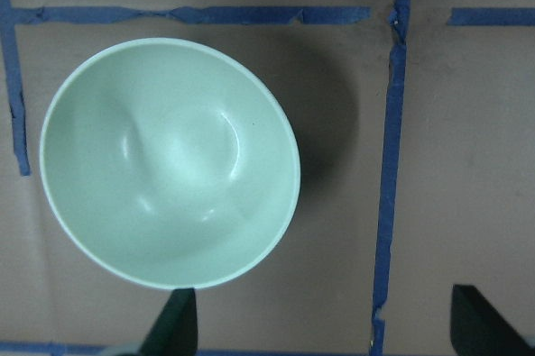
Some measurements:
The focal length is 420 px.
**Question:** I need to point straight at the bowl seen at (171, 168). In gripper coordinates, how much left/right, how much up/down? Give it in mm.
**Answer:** left by 88 millimeters, up by 34 millimeters

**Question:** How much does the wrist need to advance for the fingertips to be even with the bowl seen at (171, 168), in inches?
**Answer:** around 4.3 inches

